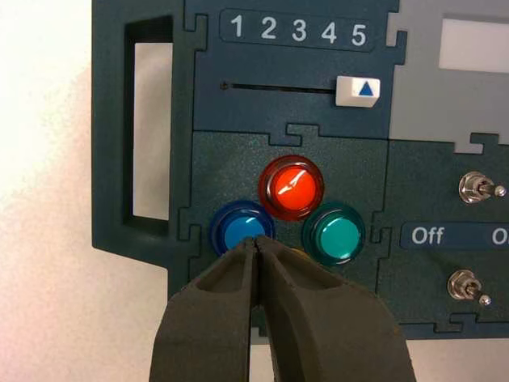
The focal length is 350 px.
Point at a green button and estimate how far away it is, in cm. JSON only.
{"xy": [334, 235], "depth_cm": 17.0}
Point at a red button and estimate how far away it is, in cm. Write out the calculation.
Location: (291, 188)
Opposite edges: (291, 154), (291, 221)
Apparent size = 221 − 154 = 67 px
Physical size ≈ 3.3 cm
Depth = focal length × physical size / apparent size = 350 × 3.3 / 67 = 17.2 cm
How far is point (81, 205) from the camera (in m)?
0.248
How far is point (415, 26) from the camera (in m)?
0.172
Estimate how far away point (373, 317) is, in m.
0.074
